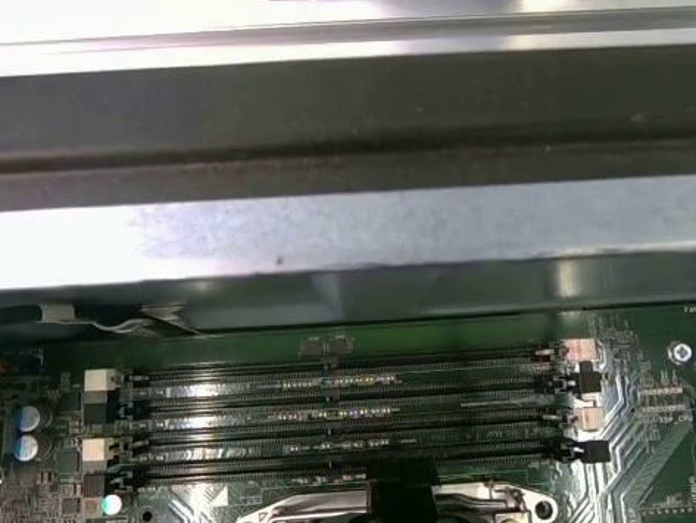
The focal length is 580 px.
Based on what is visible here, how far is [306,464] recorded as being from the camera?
19.0cm

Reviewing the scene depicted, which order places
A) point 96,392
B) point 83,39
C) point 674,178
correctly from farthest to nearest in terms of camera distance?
point 83,39
point 96,392
point 674,178

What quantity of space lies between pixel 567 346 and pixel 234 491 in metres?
0.116

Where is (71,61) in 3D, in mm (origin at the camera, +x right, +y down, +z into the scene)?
(-111, -81, 237)

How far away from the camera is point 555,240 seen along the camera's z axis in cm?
4.9

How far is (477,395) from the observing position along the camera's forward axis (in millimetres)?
192

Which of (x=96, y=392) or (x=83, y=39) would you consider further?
(x=83, y=39)

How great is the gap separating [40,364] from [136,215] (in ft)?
0.576

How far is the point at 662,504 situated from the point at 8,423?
8.58 inches

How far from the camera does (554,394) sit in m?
0.186

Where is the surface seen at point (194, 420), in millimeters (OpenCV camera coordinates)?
(-50, 52, 192)

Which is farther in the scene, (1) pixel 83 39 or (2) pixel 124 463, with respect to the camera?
(1) pixel 83 39

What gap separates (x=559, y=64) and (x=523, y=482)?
0.169 metres

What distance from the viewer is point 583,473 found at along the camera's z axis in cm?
18.8

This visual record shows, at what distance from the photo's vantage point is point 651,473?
0.616 feet

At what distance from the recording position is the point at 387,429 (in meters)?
0.191

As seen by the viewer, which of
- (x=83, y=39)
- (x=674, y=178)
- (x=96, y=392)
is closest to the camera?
(x=674, y=178)

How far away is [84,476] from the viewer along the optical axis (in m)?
0.173

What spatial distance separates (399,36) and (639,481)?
0.625 feet

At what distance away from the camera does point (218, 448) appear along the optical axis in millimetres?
191

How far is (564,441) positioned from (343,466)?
0.236ft

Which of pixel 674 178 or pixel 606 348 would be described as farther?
pixel 606 348

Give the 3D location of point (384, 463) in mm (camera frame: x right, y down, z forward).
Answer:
(12, 65, 188)
